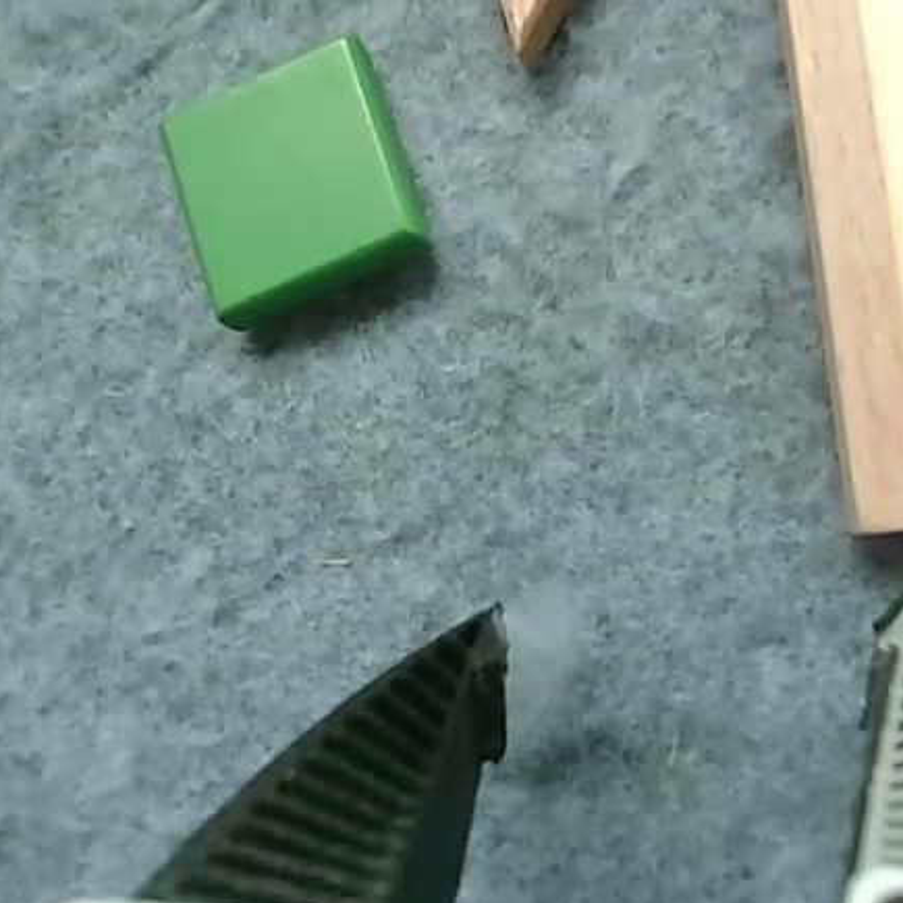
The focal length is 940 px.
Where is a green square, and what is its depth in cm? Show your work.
Location: (293, 181)
Opposite edges: (189, 230), (400, 142)
Span in the image = sqrt((400 - 189)**2 + (230 - 142)**2) = 229 px
Actual span ~ 3.5 cm
Depth = focal length * actual span / span in the image = 940 * 3.5 / 229 = 14.4 cm
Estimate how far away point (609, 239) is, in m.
0.143
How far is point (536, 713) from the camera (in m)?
0.138
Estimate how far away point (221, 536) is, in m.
0.151
